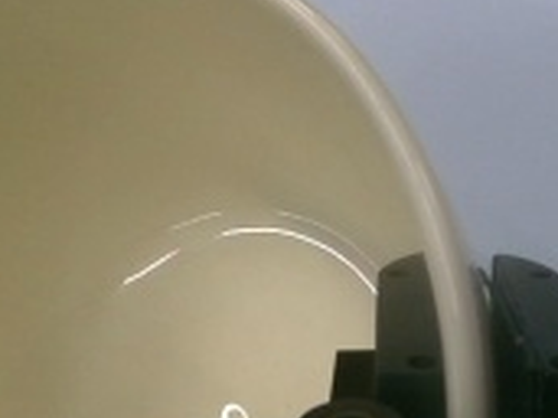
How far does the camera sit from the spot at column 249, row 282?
It's roughly 138 millimeters from the lens.
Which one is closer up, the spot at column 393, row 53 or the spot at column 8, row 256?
That would be the spot at column 8, row 256.
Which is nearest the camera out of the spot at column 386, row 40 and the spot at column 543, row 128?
Closer: the spot at column 543, row 128
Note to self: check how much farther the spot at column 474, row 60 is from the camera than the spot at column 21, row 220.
The spot at column 474, row 60 sits 69 millimeters further back.
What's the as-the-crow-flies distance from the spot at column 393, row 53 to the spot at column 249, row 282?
I'd say 148 millimeters.
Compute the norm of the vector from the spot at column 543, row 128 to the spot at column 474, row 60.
Estimated: 38 millimeters.
